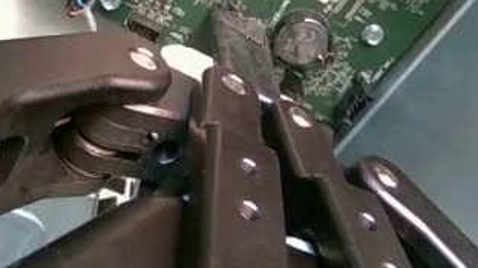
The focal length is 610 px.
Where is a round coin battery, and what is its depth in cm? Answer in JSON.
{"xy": [305, 35], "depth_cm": 22.8}
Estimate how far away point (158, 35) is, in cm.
23.0
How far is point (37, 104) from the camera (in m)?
0.092
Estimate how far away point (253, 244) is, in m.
0.077
